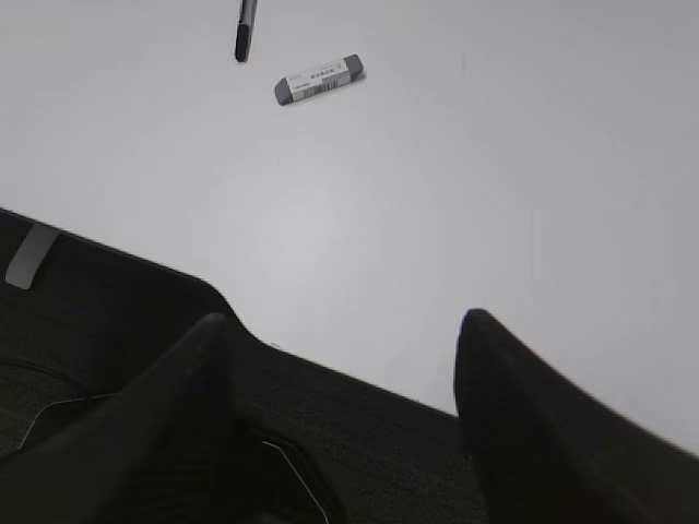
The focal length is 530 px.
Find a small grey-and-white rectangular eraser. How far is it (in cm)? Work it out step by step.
Position in the image: (299, 86)
Edge pixels: (275, 94), (362, 65)
Size in pixels = √((362 − 275)² + (94 − 65)²) = 92 px
Physical size ≈ 6.5 cm
Depth = focal length × physical size ÷ size in pixels = 530 × 6.5 ÷ 92 = 37.4 cm
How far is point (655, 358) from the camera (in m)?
0.31
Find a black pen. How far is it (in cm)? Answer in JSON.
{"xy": [246, 27], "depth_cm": 39.7}
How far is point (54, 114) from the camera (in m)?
0.39
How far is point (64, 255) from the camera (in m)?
1.11
